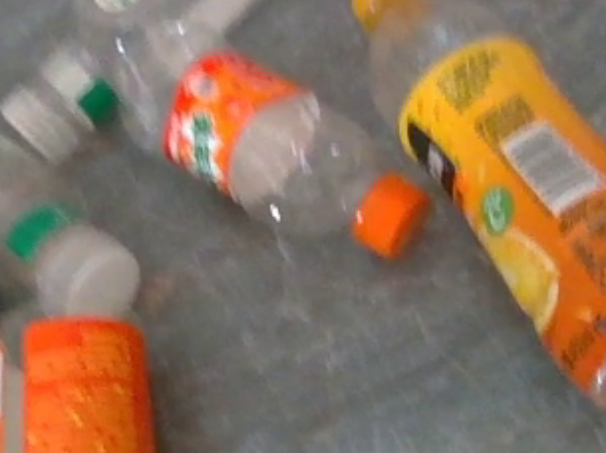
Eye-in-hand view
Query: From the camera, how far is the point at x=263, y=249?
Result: About 34.7 cm.
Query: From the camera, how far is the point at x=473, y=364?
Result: About 29.8 cm.
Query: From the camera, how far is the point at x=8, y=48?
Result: About 46.7 cm.
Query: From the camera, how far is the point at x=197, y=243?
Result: About 35.8 cm.
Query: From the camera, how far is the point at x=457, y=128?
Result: About 28.2 cm.
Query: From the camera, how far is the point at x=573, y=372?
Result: About 24.6 cm.
